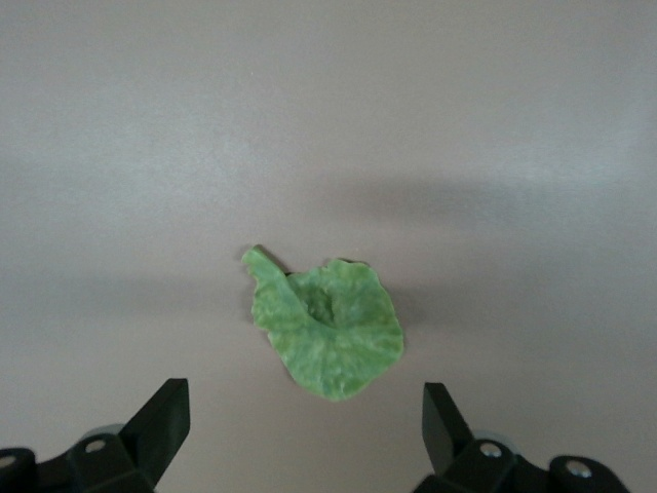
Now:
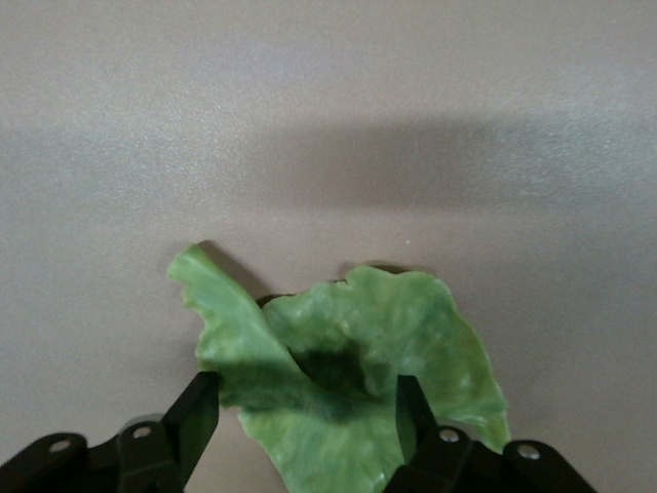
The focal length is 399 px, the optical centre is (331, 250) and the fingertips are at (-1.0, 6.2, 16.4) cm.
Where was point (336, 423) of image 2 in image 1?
[318, 339]
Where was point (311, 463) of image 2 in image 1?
[303, 360]
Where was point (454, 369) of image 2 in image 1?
[376, 312]
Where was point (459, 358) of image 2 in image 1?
[379, 307]
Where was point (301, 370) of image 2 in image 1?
[302, 309]
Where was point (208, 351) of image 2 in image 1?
[259, 298]
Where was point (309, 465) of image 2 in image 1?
[302, 361]
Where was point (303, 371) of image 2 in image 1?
[304, 310]
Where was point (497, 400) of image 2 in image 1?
[395, 326]
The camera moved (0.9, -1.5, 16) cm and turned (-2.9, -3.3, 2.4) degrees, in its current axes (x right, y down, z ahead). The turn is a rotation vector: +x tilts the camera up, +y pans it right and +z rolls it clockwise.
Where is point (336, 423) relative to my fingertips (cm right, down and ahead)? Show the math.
In image 1: (318, 339)
Lens distortion: small
Corrected for the turn = (318, 339) rotated by (2.9, 3.3, -2.4) degrees = (344, 318)
Parallax in y = 318 - 423 = -105 px
Pixels from centre = 318 - 250 = 68 px
Depth = (focal length · move down - pixels from centre · move ahead) / parallax = (399 · (-1.5) - 68 · 16) / (-105) = (-598.5 - 1088) / (-105) = -1686.5 / (-105) = 16.1 cm
Right of the camera = (x - centre x) · depth / focal length = (336 - 331) · 16.1 / 399 = 0.2 cm
Down from the camera = (y - centre y) · depth / focal length = (423 - 250) · 16.1 / 399 = 7.0 cm
From the fingertips = (right, down, depth) - fingertips = (0.2, 7.0, 16.1) - (-1.0, 6.2, 16.4) = (1.2, 0.8, -0.3) cm
Between the fingers? yes
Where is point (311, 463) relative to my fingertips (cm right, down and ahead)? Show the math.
In image 1: (303, 360)
Lens distortion: small
Corrected for the turn = (303, 360) rotated by (2.9, 3.3, -2.4) degrees = (330, 339)
Parallax in y = 339 - 463 = -124 px
Pixels from centre = 339 - 250 = 89 px
Depth = (focal length · move down - pixels from centre · move ahead) / parallax = (399 · (-1.5) - 89 · 16) / (-124) = (-598.5 - 1424) / (-124) = -2022.5 / (-124) = 16.3 cm
Right of the camera = (x - centre x) · depth / focal length = (311 - 331) · 16.3 / 399 = -0.8 cm
Down from the camera = (y - centre y) · depth / focal length = (463 - 250) · 16.3 / 399 = 8.7 cm
From the fingertips = (right, down, depth) - fingertips = (-0.8, 8.7, 16.3) - (-1.0, 6.2, 16.4) = (0.2, 2.5, -0.1) cm
Between the fingers? no
